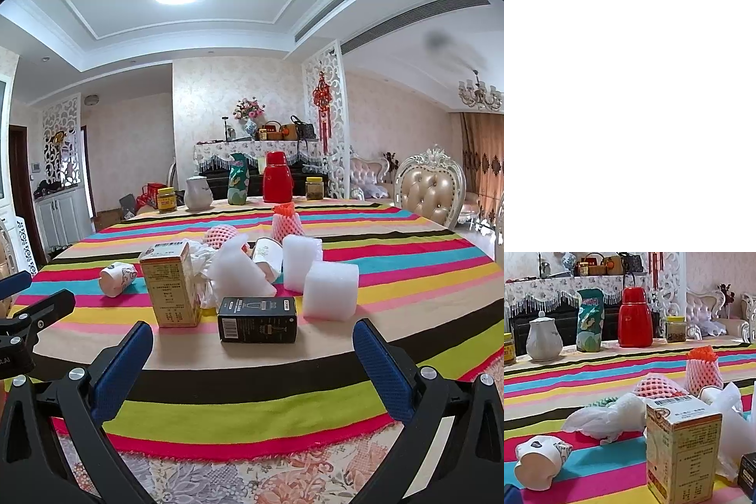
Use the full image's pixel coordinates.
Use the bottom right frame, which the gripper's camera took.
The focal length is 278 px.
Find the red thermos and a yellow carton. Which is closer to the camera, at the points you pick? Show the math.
Red thermos: pixel (635, 324), depth ≈ 102.8 cm
Yellow carton: pixel (683, 455), depth ≈ 23.2 cm
Compare the depths: 23.2 < 102.8
Closer: yellow carton
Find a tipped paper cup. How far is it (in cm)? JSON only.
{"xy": [541, 462], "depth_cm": 27.3}
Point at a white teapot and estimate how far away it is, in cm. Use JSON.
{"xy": [545, 340], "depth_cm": 85.6}
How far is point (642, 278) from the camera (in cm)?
284.3
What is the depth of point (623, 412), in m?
0.35
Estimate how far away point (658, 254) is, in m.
2.62
